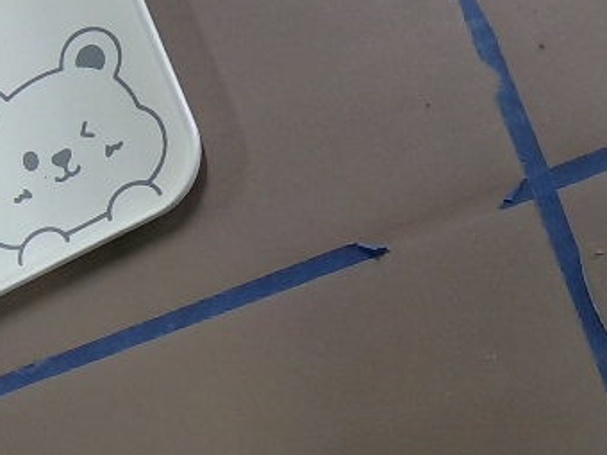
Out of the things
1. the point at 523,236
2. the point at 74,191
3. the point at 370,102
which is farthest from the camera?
the point at 74,191

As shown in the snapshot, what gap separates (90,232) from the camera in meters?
0.417

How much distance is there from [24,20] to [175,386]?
210 millimetres

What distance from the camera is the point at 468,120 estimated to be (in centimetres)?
37.9

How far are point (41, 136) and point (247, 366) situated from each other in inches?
6.40

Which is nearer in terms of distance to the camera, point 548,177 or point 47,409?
point 548,177

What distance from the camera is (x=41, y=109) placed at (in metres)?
0.431

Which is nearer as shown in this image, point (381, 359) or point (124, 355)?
point (381, 359)

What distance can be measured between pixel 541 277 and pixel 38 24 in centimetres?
28.6

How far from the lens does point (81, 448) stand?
406 millimetres

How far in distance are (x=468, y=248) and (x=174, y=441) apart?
16.8 centimetres

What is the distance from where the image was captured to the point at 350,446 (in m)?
0.375

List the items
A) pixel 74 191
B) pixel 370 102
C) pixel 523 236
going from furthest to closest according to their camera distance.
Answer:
pixel 74 191
pixel 370 102
pixel 523 236

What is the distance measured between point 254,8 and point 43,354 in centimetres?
20.4

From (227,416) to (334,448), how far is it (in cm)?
5.4

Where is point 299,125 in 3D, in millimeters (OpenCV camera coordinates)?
(-2, -49, 398)

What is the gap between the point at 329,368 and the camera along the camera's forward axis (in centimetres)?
38.1

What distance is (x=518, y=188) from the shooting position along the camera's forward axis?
37.0 cm

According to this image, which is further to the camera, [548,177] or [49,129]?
[49,129]

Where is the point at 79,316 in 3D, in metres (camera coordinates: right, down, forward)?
(-0.114, 0.045, 0.414)

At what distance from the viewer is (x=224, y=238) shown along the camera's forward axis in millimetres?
401

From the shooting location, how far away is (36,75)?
1.425ft

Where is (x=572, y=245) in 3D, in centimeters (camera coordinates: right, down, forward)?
(11.7, 0.8, 36.1)
